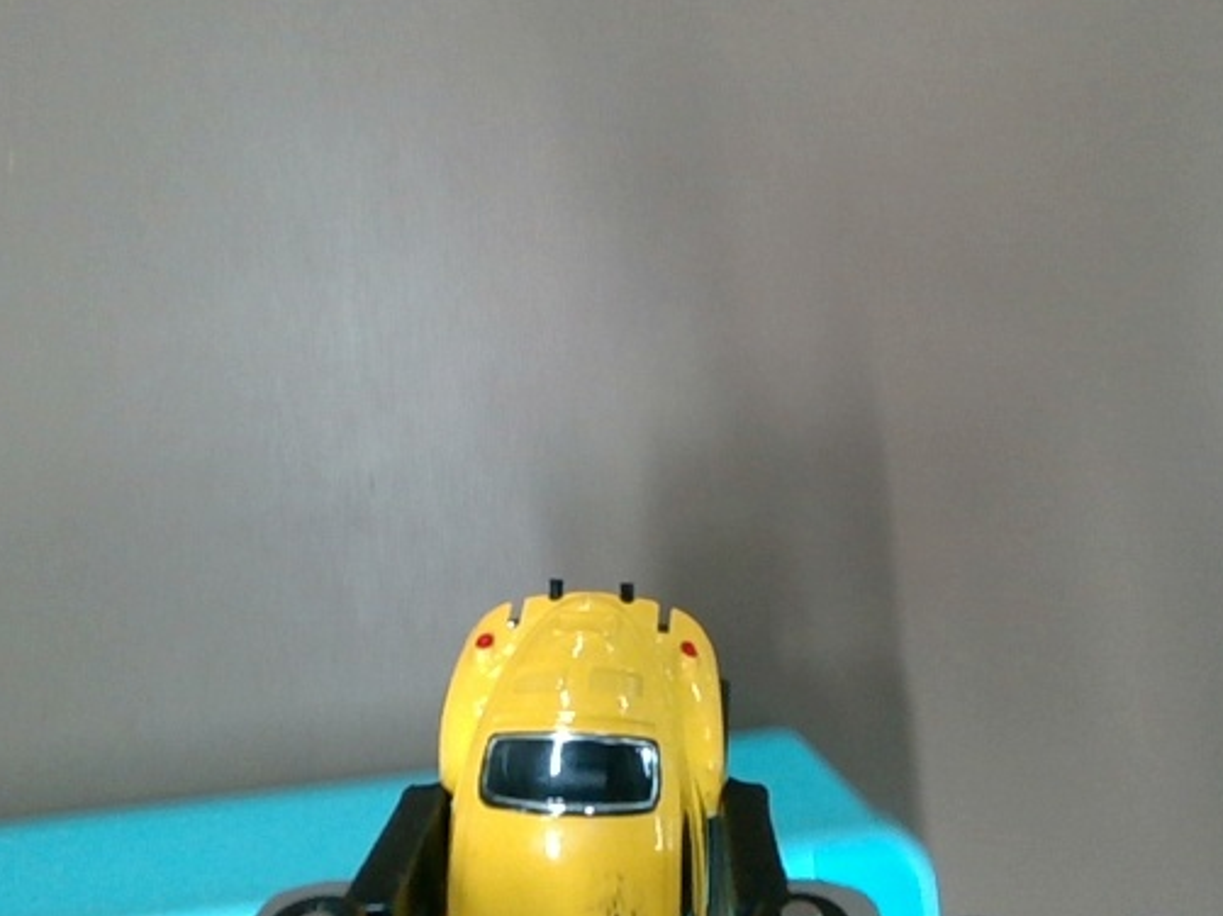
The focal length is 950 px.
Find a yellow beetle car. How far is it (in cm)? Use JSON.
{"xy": [581, 734], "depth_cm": 13.5}
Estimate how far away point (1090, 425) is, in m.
0.308
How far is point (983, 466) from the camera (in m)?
0.307
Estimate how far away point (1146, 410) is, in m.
0.308
